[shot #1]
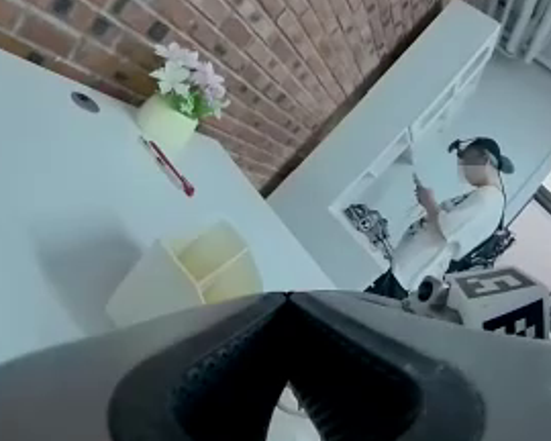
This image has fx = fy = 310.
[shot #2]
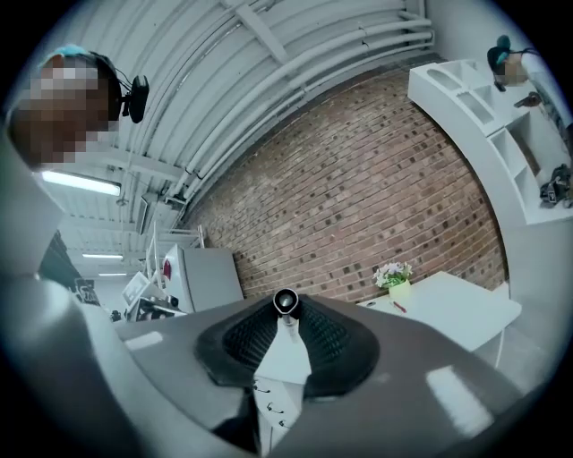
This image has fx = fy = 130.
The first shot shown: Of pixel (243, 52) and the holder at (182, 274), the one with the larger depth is pixel (243, 52).
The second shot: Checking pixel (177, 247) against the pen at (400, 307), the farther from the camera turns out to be pixel (177, 247).
